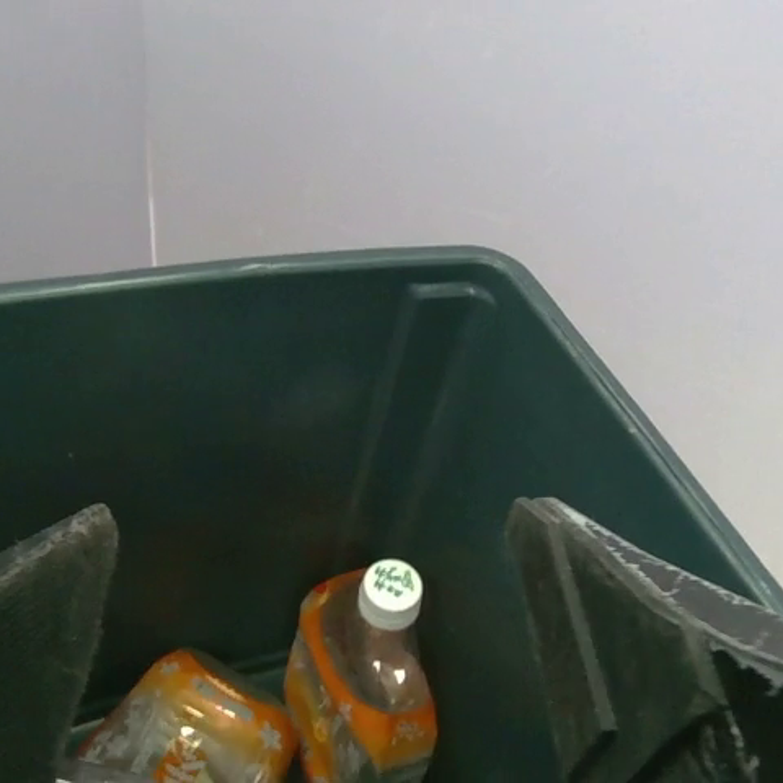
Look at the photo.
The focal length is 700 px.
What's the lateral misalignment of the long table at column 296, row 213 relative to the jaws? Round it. Long table not visible
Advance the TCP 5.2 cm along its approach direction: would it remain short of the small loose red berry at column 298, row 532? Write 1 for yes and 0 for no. No small loose red berry in this image
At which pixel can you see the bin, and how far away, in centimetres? column 150, row 390, 30 cm
